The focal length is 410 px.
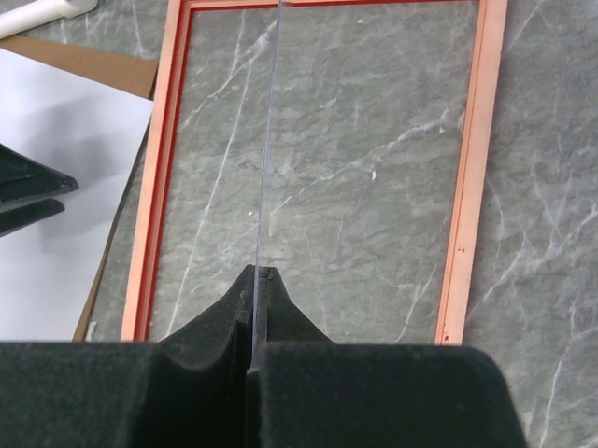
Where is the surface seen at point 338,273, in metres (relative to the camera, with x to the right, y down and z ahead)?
(0.038, 0.048, 0.395)

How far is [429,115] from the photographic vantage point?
37.9cm

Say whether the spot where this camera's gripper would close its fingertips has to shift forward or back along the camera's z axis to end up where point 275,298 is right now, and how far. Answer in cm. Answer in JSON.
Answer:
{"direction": "back", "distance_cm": 4.2}

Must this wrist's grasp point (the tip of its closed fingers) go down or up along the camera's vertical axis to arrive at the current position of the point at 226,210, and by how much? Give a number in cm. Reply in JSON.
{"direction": "up", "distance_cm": 3.2}

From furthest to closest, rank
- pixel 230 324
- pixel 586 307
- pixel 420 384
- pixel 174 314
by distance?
1. pixel 174 314
2. pixel 586 307
3. pixel 230 324
4. pixel 420 384

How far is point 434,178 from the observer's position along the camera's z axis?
376 millimetres

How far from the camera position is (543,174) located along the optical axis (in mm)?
354

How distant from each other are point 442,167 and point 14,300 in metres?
0.533

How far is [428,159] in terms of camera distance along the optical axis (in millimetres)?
378

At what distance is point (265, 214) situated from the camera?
416mm

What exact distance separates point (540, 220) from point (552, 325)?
8.8 centimetres

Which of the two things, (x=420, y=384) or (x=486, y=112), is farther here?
(x=486, y=112)

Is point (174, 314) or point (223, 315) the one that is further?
point (174, 314)

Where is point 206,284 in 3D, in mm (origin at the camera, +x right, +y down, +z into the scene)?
(-100, 65, 431)

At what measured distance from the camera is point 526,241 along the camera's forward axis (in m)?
0.355

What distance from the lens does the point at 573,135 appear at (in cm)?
35.0

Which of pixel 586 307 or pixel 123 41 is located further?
pixel 123 41

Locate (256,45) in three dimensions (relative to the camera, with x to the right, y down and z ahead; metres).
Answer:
(-0.046, -0.190, 0.427)

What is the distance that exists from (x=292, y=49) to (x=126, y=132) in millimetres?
212

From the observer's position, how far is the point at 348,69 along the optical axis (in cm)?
40.0

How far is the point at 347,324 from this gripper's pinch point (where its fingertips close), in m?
0.261

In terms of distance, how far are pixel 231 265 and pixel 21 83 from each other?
14.91 inches

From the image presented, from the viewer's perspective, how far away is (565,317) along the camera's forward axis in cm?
34.6

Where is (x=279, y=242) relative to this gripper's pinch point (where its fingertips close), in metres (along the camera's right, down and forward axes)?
(-0.006, 0.000, 0.263)

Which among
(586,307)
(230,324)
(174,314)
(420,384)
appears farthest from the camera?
(174,314)

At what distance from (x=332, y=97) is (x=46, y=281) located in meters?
0.408

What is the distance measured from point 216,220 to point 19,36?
15.09 inches
